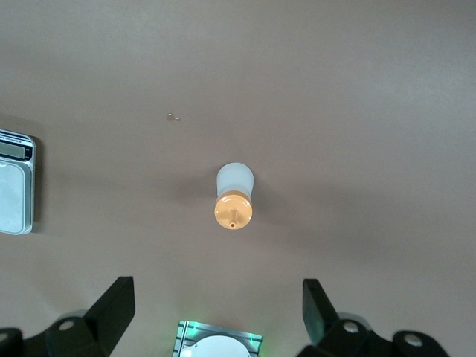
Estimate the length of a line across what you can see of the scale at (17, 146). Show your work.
Real size ~ 19.8 cm
Edge pixels: (17, 133), (17, 234)
Size in the image = 234 - 133 = 101 px
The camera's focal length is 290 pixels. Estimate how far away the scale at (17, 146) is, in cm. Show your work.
Depth = focal length * real size / size in the image = 290 * 19.8 / 101 = 56.9 cm
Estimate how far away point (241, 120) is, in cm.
52.5
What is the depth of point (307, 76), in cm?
50.1
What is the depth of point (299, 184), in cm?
55.7
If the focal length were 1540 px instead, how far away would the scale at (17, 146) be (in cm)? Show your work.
Depth = focal length * real size / size in the image = 1540 * 19.8 / 101 = 301.9 cm
